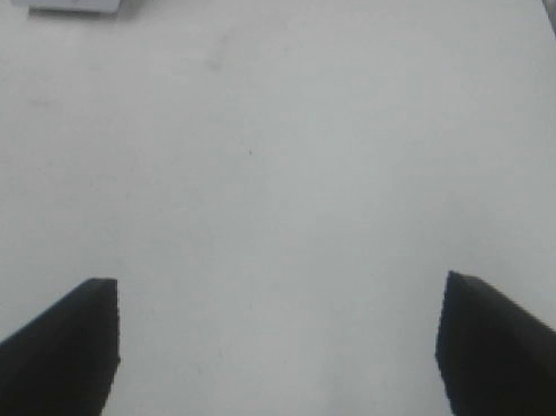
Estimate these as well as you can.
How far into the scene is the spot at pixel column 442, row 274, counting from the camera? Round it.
about 0.40 m

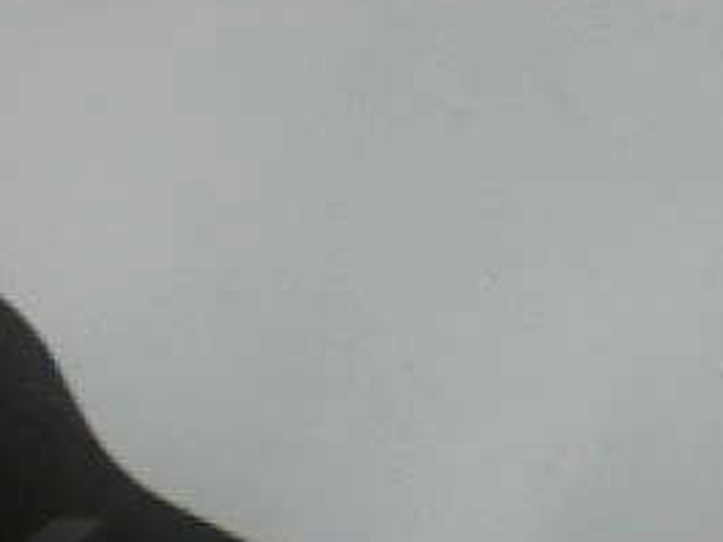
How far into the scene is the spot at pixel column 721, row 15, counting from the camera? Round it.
about 0.35 m

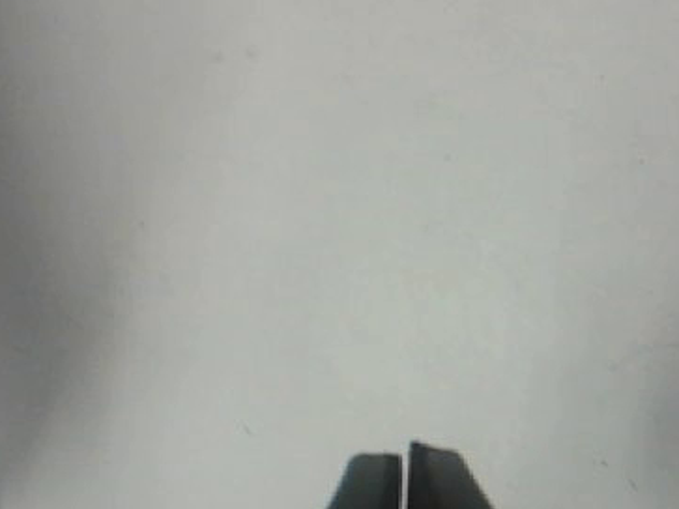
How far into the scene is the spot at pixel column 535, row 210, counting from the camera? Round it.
about 0.23 m

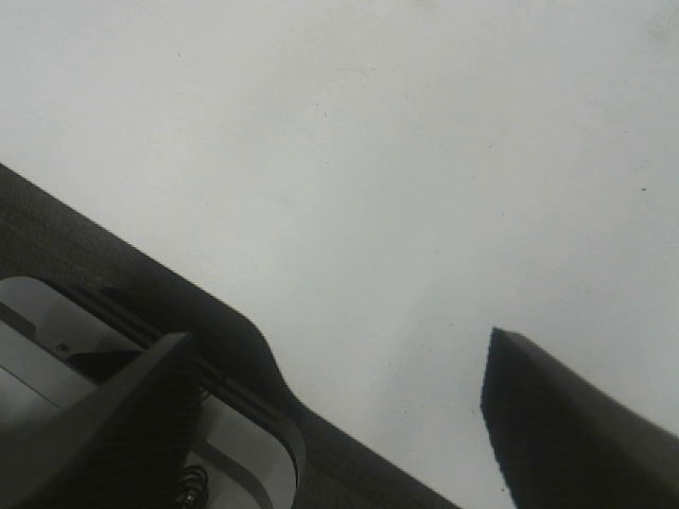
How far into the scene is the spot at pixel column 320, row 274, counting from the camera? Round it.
about 0.31 m

